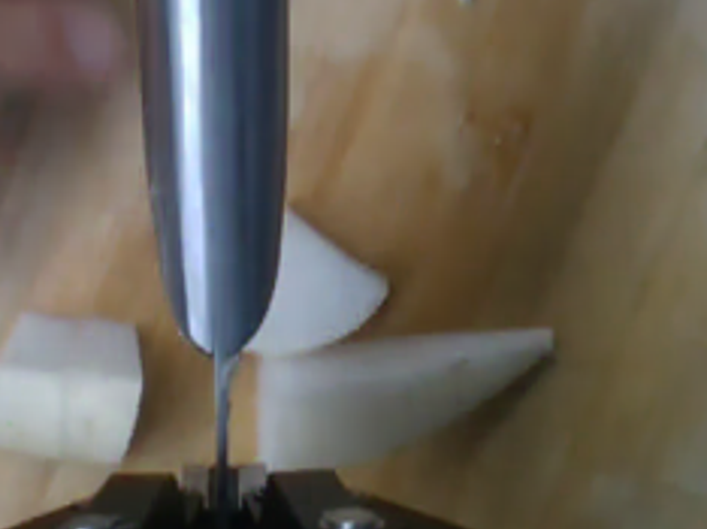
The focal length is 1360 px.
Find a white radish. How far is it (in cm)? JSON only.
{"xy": [364, 397], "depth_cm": 31.6}
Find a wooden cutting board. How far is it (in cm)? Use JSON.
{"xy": [672, 155], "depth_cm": 33.5}
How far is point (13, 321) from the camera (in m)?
0.334
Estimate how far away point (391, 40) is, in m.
0.327
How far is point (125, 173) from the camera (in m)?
0.330
